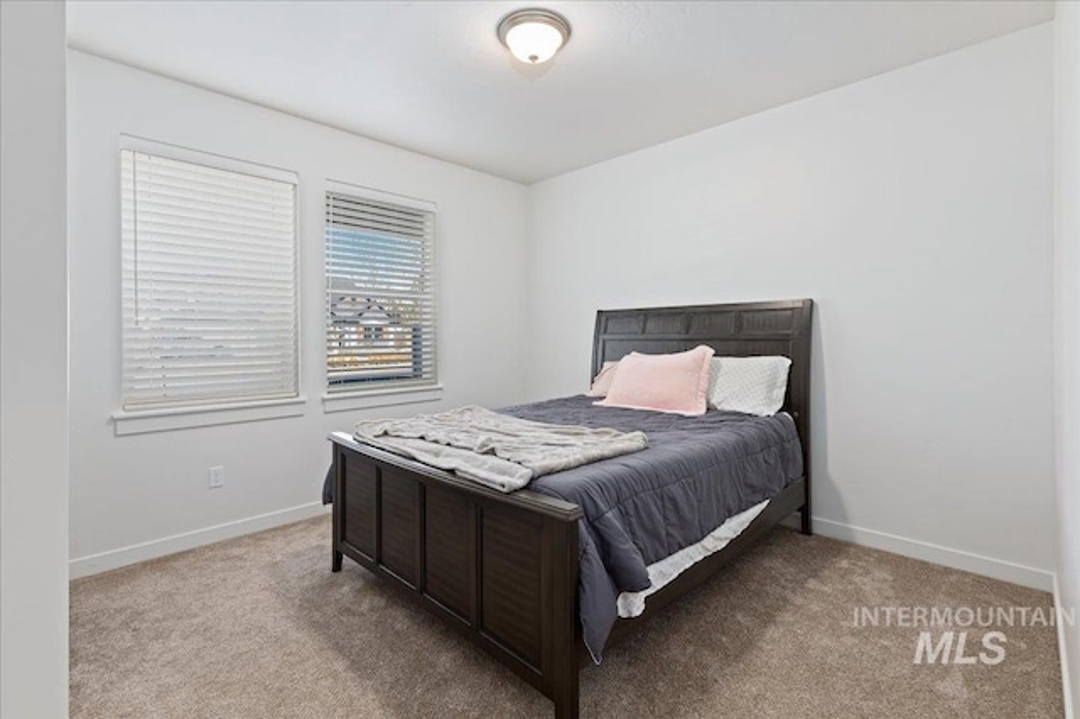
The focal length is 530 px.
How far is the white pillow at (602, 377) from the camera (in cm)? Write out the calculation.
Endpoints: (612, 361), (596, 398)
Physical size ≈ 28.5 cm
Size in the image = √((612 - 596)² + (398 - 361)²) = 40 px
Depth = focal length × physical size / size in the image = 530 × 28.5 / 40 = 377.6 cm
